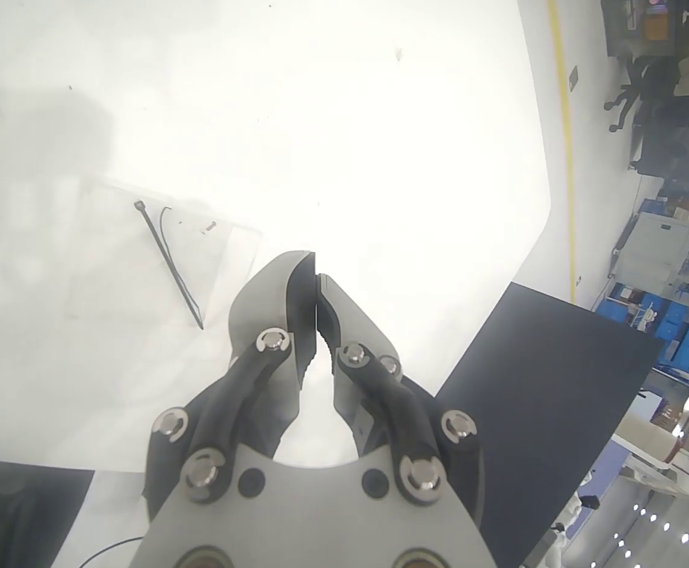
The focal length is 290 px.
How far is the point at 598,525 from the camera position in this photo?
432.9 centimetres

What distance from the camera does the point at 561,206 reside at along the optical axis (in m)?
2.554

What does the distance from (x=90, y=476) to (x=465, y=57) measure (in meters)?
0.936

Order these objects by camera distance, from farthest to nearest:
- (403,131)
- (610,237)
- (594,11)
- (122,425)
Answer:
(610,237) → (594,11) → (403,131) → (122,425)

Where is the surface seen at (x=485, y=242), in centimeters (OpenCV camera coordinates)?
(21.1, -6.2, 45.5)

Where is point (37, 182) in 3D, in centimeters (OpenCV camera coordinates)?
(-15.6, -5.2, 12.6)

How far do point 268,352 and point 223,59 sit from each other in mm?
178

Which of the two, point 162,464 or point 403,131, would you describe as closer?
point 162,464

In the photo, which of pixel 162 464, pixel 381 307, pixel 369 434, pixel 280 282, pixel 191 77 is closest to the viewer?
pixel 162 464

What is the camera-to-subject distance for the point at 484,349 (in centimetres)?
78.3

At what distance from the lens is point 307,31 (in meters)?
0.185

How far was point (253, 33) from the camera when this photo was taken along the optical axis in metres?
0.166

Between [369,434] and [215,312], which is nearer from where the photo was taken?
[369,434]

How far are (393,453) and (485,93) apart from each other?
0.386 metres

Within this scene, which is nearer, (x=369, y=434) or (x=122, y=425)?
(x=369, y=434)

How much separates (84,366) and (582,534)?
6862 mm

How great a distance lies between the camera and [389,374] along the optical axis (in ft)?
0.296

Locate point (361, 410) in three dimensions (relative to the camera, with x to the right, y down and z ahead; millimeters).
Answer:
(5, 37, 86)

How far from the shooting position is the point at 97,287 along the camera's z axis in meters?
0.161

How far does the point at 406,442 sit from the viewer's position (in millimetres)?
66

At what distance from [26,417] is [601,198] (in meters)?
4.517

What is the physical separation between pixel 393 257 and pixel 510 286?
0.660 meters

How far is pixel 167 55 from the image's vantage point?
14.3 cm
